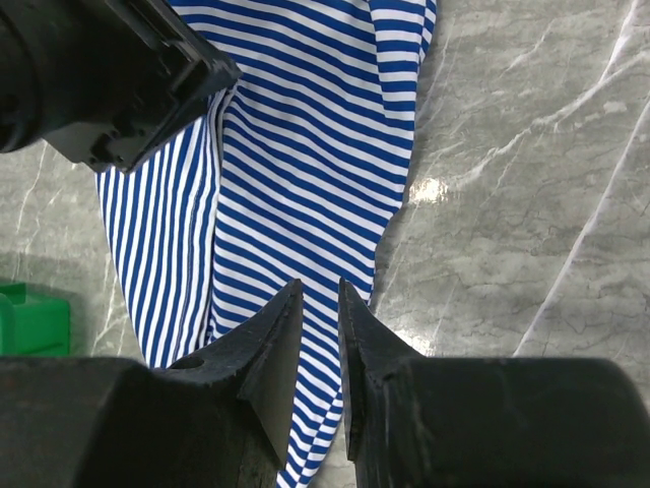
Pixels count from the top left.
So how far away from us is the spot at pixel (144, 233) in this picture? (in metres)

Around 0.289 metres

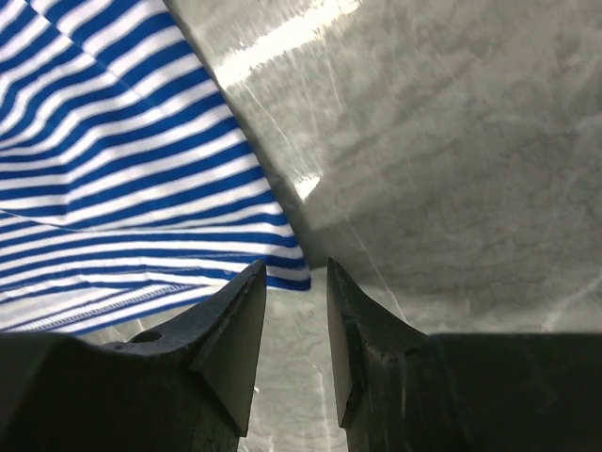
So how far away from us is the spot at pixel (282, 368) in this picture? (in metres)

Around 0.201 metres

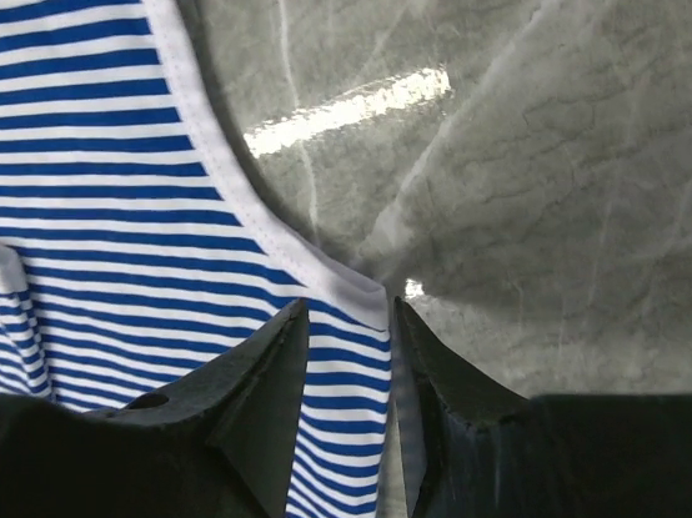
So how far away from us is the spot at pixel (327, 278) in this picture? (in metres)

Around 0.165 metres

